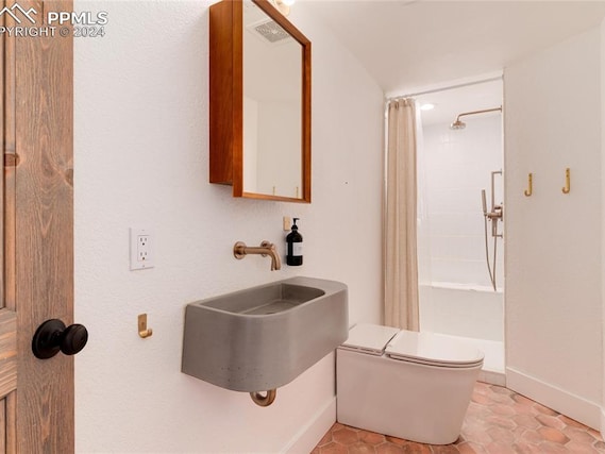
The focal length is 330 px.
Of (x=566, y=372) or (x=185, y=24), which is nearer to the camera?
(x=185, y=24)

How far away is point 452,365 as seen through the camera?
1656 mm

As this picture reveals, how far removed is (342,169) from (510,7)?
1227 millimetres

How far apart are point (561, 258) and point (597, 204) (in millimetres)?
383

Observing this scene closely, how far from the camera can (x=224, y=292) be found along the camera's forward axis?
4.09 ft

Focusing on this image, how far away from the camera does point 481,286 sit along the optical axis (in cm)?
348

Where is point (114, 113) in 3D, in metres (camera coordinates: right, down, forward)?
(-0.49, -0.30, 0.89)

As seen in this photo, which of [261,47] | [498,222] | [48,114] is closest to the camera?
[48,114]

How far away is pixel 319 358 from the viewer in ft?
4.04

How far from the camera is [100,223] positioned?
86cm

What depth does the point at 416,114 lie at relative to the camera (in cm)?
276

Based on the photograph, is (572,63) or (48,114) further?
(572,63)

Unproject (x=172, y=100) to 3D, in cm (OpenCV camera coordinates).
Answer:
(-40, -39, 104)

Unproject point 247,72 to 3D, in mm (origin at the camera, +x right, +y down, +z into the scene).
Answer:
(-199, -559, 1219)

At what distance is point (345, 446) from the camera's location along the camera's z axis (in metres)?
1.79

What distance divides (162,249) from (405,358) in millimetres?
1381

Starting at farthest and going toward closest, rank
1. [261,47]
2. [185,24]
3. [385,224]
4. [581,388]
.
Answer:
[385,224], [581,388], [261,47], [185,24]

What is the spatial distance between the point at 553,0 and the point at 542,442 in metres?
2.35

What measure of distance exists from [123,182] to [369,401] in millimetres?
1725

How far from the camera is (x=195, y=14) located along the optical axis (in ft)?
3.68

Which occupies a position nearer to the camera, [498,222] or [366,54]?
[366,54]

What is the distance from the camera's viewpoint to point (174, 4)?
105cm

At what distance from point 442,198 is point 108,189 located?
3653 millimetres
